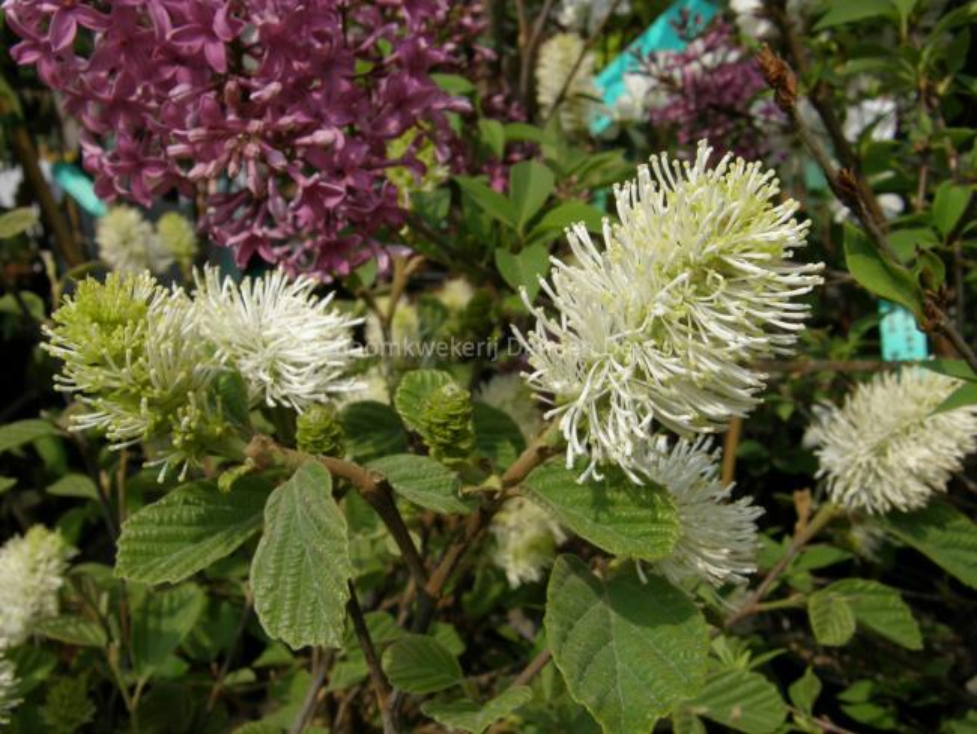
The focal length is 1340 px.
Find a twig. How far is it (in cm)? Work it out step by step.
Location: (362, 486)
Opposite edges: (257, 435), (426, 573)
Apparent size = sqrt((426 - 257)^2 + (573 - 435)^2) = 218 px
Physical size: about 3.6 cm
Depth = focal length * physical size / apparent size = 1340 * 3.6 / 218 = 22.1 cm
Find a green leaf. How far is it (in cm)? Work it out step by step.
Location: (302, 563)
Opposite edges: (301, 646), (304, 464)
Apparent size = sqrt((304 - 301)^2 + (646 - 464)^2) = 182 px
Physical size: about 2.8 cm
Depth = focal length * physical size / apparent size = 1340 * 2.8 / 182 = 20.6 cm
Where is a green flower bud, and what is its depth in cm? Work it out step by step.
Location: (448, 423)
Opposite edges: (448, 382), (450, 461)
Apparent size = sqrt((450 - 448)^2 + (461 - 382)^2) = 79 px
Physical size: about 1.3 cm
Depth = focal length * physical size / apparent size = 1340 * 1.3 / 79 = 22.1 cm
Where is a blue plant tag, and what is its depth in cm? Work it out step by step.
Location: (901, 334)
Opposite edges: (884, 301), (914, 361)
Apparent size = sqrt((914 - 884)^2 + (361 - 301)^2) = 67 px
Physical size: about 2.0 cm
Depth = focal length * physical size / apparent size = 1340 * 2.0 / 67 = 40.0 cm
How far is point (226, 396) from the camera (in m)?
0.241
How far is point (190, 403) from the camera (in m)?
0.225
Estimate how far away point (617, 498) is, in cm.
21.7
